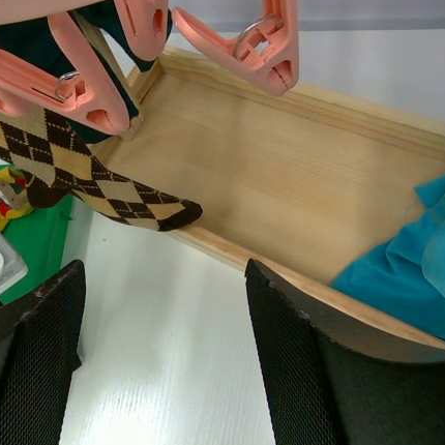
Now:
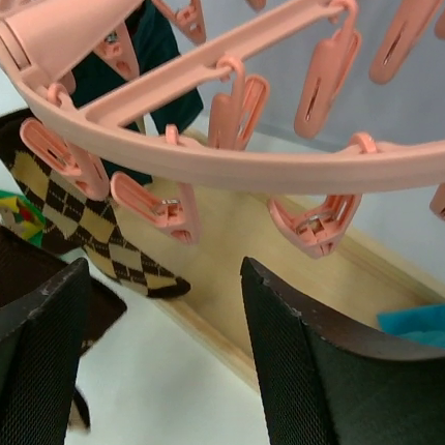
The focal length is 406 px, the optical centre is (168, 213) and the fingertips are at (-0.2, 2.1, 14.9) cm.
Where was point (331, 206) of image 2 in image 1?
[272, 10]
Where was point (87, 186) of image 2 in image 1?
[0, 101]
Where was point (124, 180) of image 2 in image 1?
[2, 57]
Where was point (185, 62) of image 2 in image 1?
out of view
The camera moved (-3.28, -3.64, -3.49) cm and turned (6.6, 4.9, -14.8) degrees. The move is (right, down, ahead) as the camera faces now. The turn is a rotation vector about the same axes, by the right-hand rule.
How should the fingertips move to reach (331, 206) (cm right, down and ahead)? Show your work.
Same point in image 1: (272, 10)
Lens distortion: small
Corrected for the turn = (272, 10) rotated by (-6.6, -4.9, 14.8) degrees = (271, 95)
Parallax in y = 95 - 206 = -111 px
Pixels from centre = 95 - 213 = -118 px
Depth = (focal length * move down - pixels from centre * move ahead) / parallax = (406 * (-3.64) - (-118) * (-3.49)) / (-111) = (-1477.84 - 411.82) / (-111) = -1889.66 / (-111) = 17.0 cm
Right of the camera = (x - centre x) * depth / focal length = (331 - 168) * 17.0 / 406 = 6.8 cm
Down from the camera = (y - centre y) * depth / focal length = (206 - 213) * 17.0 / 406 = -0.3 cm
Offset = (right, down, depth) - fingertips = (6.8, -0.3, 17.0) - (-0.2, 2.1, 14.9) = (7.0, -2.4, 2.1) cm
Is that point where the fingertips would close? no
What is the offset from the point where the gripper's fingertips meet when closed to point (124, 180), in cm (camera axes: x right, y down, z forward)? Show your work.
Same point in image 1: (2, 57)
Lens distortion: small
Corrected for the turn = (2, 57) rotated by (-6.6, -4.9, 14.8) degrees = (8, 63)
Parallax in y = 63 - 180 = -117 px
Pixels from centre = 63 - 213 = -150 px
Depth = (focal length * move down - pixels from centre * move ahead) / parallax = (406 * (-3.64) - (-150) * (-3.49)) / (-117) = (-1477.84 - 523.5) / (-117) = -2001.34 / (-117) = 17.1 cm
Right of the camera = (x - centre x) * depth / focal length = (124 - 168) * 17.1 / 406 = -1.9 cm
Down from the camera = (y - centre y) * depth / focal length = (180 - 213) * 17.1 / 406 = -1.4 cm
Offset = (right, down, depth) - fingertips = (-1.9, -1.4, 17.1) - (-0.2, 2.1, 14.9) = (-1.7, -3.5, 2.2) cm
Is that point where the fingertips would close? no
